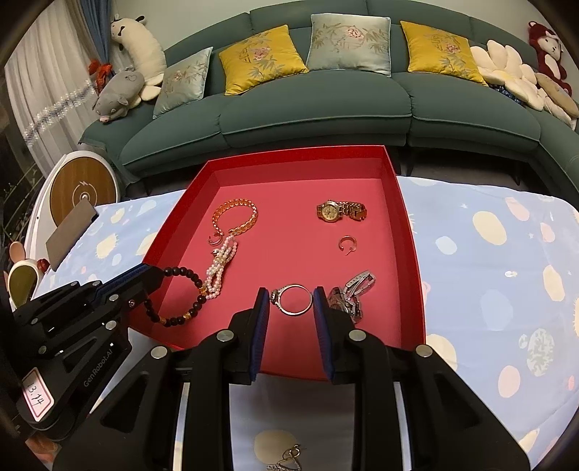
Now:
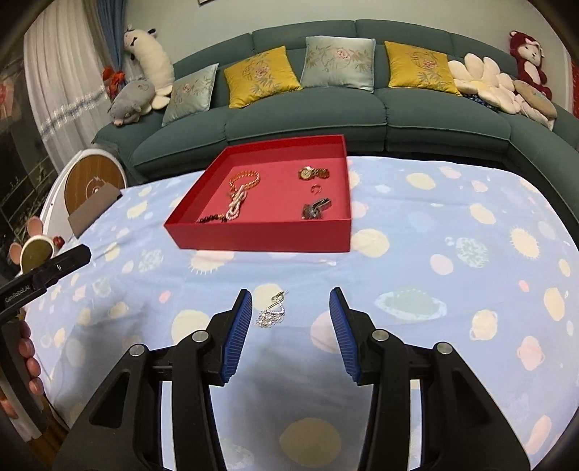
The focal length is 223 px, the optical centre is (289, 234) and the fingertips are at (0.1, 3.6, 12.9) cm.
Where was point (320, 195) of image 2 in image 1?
[355, 258]
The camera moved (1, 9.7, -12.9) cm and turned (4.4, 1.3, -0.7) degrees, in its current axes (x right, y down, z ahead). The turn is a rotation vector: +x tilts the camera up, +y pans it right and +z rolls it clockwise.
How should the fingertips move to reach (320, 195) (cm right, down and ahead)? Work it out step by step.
In image 1: (355, 258)
Lens distortion: small
With the camera's turn undone = (355, 258) rotated by (-4.4, -1.3, 0.7) degrees = (350, 276)
Disparity in y = 276 − 195 = 81 px
Pixels from centre = 276 − 234 = 42 px
Depth = (focal length × move down − pixels from centre × move ahead) ÷ disparity = (223 × 9.7 − 42 × (-12.9)) ÷ 81 = (2163.1 − (-541.8)) ÷ 81 = 2704.9 ÷ 81 = 33.4 cm
Right of the camera ≈ 4.7 cm
Down from the camera ≈ -6.0 cm
From the fingertips = (right, down, depth) − fingertips = (4.7, -6.0, 33.4) − (0.1, 3.6, 12.9) = (4.6, -9.6, 20.5) cm
Between the fingers? no
